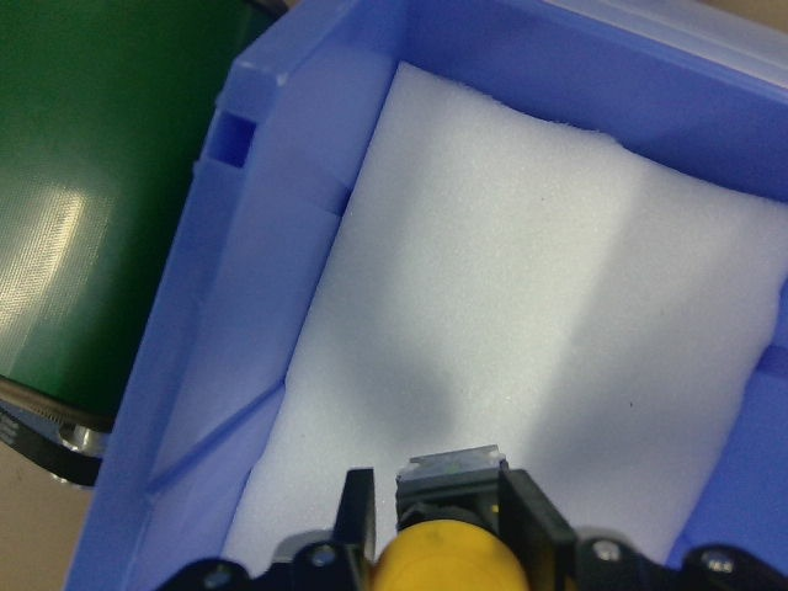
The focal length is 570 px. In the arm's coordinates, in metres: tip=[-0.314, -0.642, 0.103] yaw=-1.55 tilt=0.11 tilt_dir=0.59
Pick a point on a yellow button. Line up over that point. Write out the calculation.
Yellow button: pixel (445, 554)
Where the gripper would land: (439, 505)
Error right in the picture ≈ 0.000 m
Error up in the picture ≈ 0.003 m
Picture right, in the arm's axes = (cos(yaw), sin(yaw)) = (cos(-1.55), sin(-1.55)) = (0.021, -1.000)
Picture up, in the arm's axes = (-sin(yaw), cos(yaw)) = (1.000, 0.021)
Move = error right · picture right + error up · picture up = 0.000 · (0.021, -1.000) + 0.003 · (1.000, 0.021) = (0.003, 0.000) m
Target = tip + move = (-0.314, -0.642) + (0.003, 0.000) = (-0.311, -0.642) m
Length of the move = √(0.003² + 0.000²) = 0.003 m
Already lined up (within 0.02 m)? 0.003 < 0.02, so yes
